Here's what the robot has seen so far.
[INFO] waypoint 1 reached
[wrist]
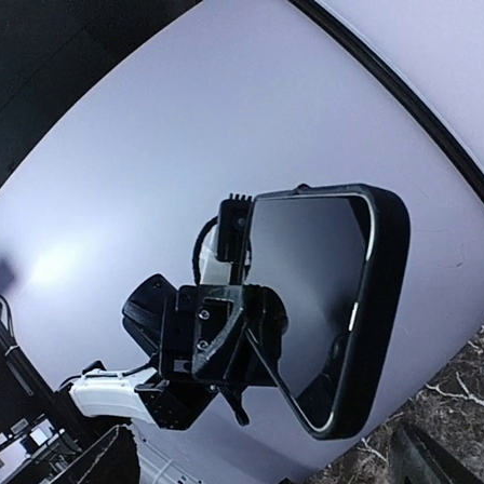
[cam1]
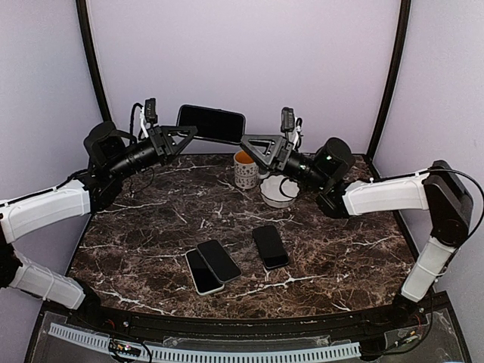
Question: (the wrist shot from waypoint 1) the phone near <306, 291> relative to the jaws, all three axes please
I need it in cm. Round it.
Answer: Right: 1 centimeter, then up: 2 centimeters, then forward: 4 centimeters

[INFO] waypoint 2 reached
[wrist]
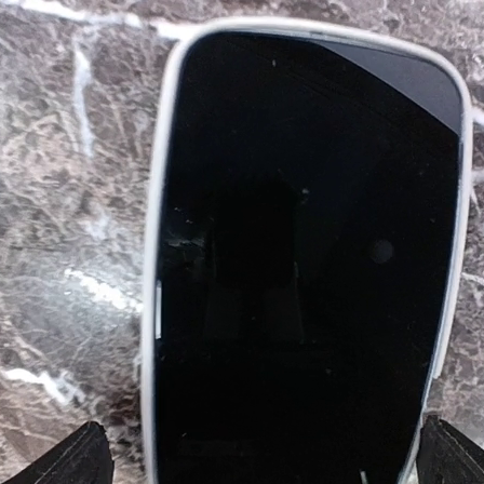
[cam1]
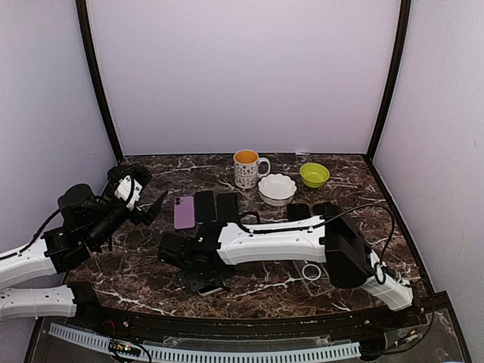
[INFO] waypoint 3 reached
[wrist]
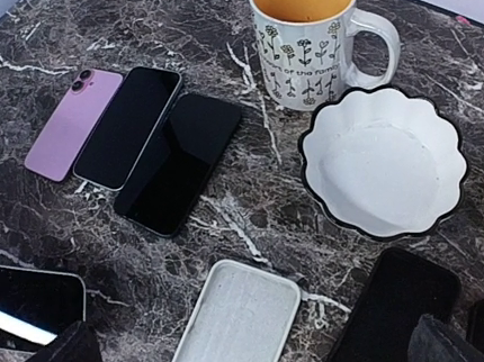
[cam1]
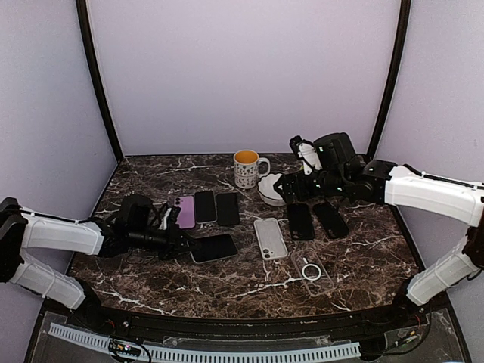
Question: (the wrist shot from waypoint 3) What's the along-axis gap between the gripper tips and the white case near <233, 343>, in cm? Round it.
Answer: 12 centimeters

